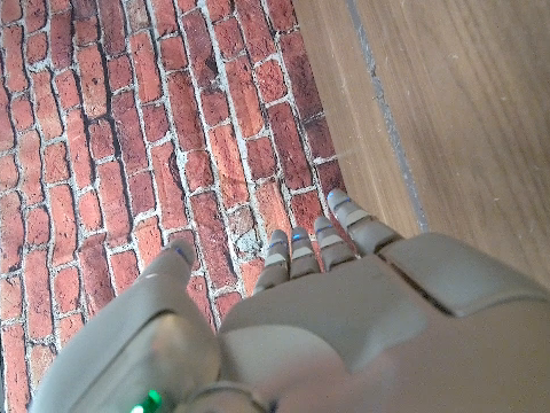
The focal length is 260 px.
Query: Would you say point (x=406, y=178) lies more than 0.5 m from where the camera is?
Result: No.
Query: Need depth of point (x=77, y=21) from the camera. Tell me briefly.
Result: 0.690 m from the camera.
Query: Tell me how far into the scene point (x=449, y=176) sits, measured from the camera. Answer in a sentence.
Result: Its depth is about 0.198 m.
